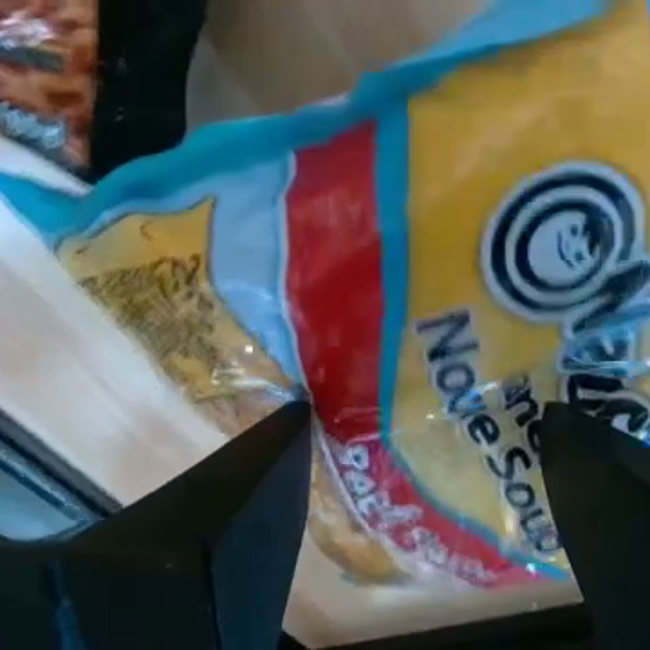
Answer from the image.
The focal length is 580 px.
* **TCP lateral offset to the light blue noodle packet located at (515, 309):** right by 1.1 centimeters
